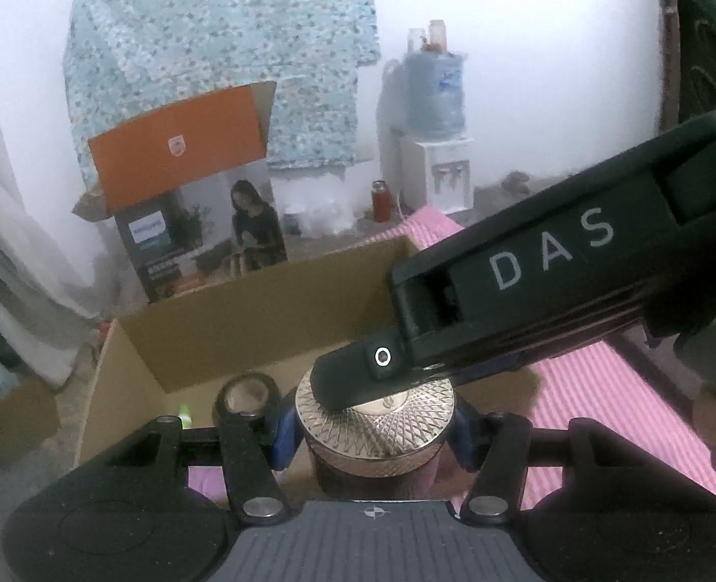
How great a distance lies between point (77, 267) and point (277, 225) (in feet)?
2.50

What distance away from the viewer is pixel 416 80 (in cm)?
140.9

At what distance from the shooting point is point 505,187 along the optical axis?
189.2 cm

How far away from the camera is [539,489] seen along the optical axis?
0.24m

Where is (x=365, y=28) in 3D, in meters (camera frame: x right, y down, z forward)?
(0.017, -1.121, 1.352)

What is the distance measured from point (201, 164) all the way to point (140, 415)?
735 millimetres

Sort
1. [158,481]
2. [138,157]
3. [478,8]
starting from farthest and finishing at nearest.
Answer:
1. [478,8]
2. [138,157]
3. [158,481]

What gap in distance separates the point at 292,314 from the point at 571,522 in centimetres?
34.3

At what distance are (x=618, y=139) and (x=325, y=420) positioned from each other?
2771 millimetres

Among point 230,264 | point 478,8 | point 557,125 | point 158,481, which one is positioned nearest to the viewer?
point 158,481

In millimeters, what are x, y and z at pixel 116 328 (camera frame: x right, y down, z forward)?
(-231, 33, 311)

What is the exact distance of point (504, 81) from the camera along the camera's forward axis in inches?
63.61

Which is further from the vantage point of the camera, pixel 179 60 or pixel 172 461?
pixel 179 60

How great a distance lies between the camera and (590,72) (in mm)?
1675

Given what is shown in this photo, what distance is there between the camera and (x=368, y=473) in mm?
110

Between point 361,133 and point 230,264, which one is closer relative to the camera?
point 230,264

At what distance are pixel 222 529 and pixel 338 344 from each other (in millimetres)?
358

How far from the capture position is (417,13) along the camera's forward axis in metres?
1.35

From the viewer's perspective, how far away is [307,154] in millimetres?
1587

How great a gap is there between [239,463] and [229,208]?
975 mm

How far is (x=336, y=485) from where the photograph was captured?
0.12 m

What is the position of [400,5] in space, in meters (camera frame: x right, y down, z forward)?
(0.169, -1.252, 1.322)
